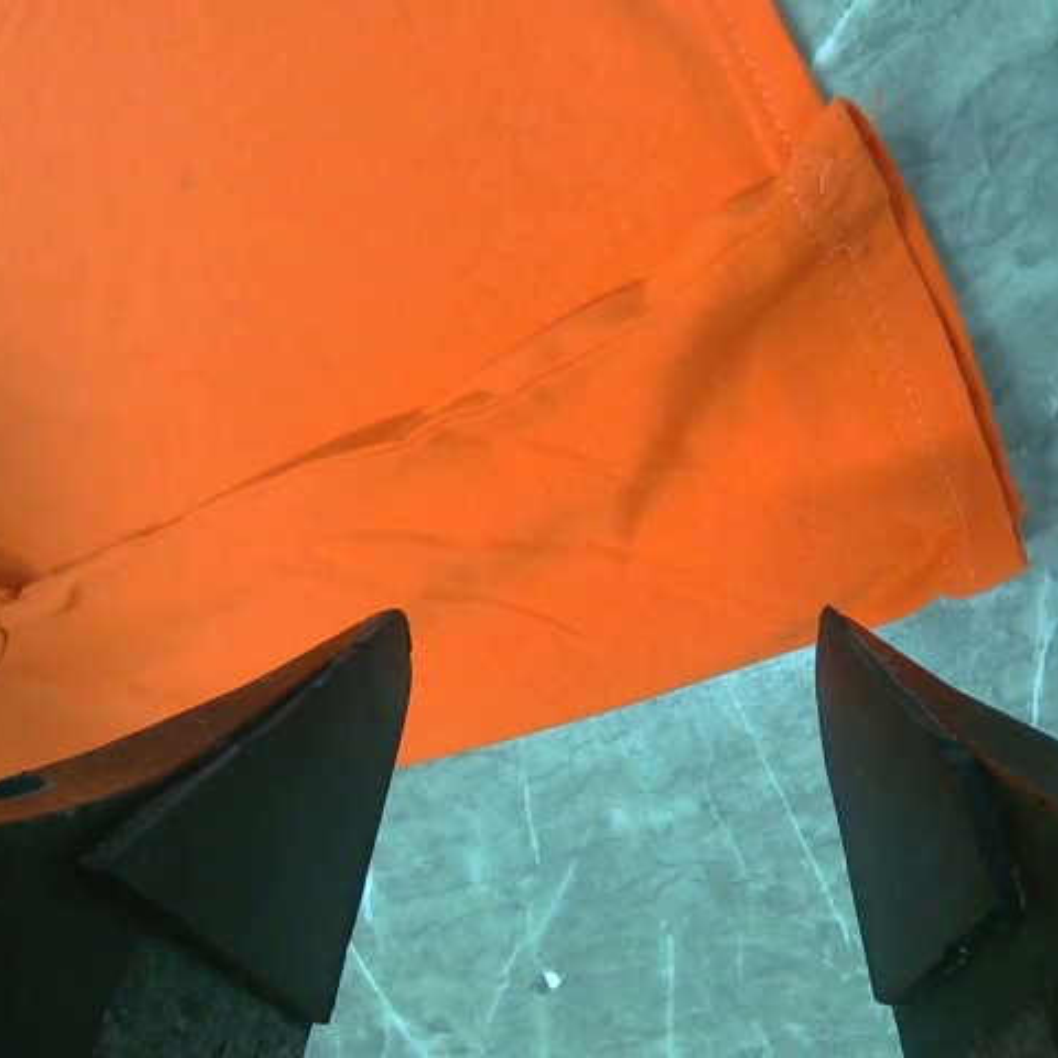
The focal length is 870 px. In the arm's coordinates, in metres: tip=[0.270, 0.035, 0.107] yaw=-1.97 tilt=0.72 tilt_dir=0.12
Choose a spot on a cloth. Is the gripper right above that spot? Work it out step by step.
Cloth: pixel (521, 325)
Spot straight below the gripper: (763, 508)
Offset right in the image ≈ -0.074 m
Offset up in the image ≈ 0.047 m
Image right, in the arm's axes = (cos(yaw), sin(yaw)) = (cos(-1.97), sin(-1.97)) = (-0.389, -0.921)
Image up, in the arm's axes = (-sin(yaw), cos(yaw)) = (0.921, -0.389)
Move = offset right × image right + offset up × image up = -0.074 × (-0.389, -0.921) + 0.047 × (0.921, -0.389) = (0.072, 0.050) m
New position = tip + move = (0.270, 0.035) + (0.072, 0.050) = (0.342, 0.085) m
Length of the move = √(0.072² + 0.050²) = 0.088 m
Lined up (within 0.02 m)? 0.088 ≥ 0.02, so no
